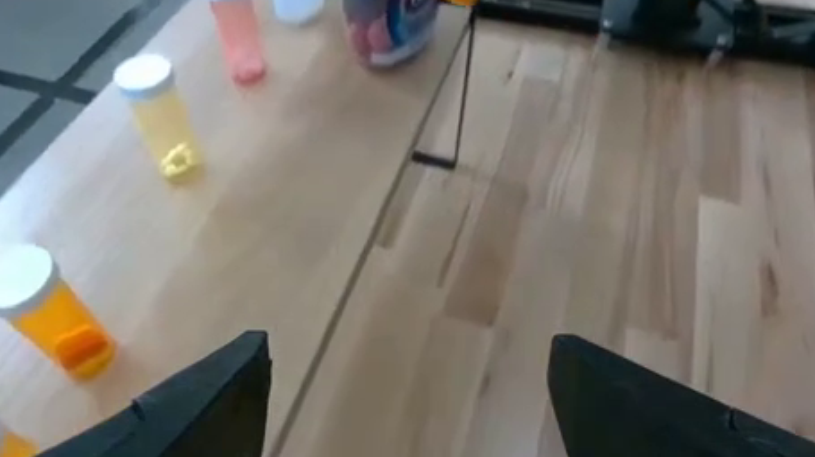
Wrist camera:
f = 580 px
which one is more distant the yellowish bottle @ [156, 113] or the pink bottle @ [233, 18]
The pink bottle.

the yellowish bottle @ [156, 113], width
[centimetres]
2.4 cm.

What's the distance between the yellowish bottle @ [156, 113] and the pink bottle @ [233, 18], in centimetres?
8.5 cm.

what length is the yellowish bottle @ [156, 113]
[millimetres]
65 mm.

